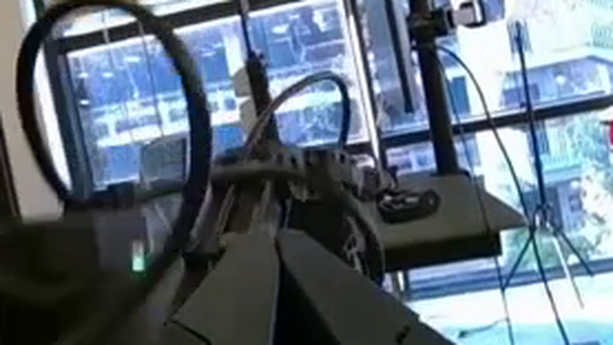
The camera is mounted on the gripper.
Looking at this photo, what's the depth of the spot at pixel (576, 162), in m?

Roughly 3.76 metres

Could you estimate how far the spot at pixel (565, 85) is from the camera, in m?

Roughly 3.72 metres

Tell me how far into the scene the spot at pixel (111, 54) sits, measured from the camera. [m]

Roughly 3.75 metres

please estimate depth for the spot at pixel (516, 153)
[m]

Roughly 3.76 metres

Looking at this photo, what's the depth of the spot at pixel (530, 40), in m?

Roughly 3.69 metres

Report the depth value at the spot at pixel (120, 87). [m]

Roughly 3.77 metres

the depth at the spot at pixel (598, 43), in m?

Roughly 3.69 metres

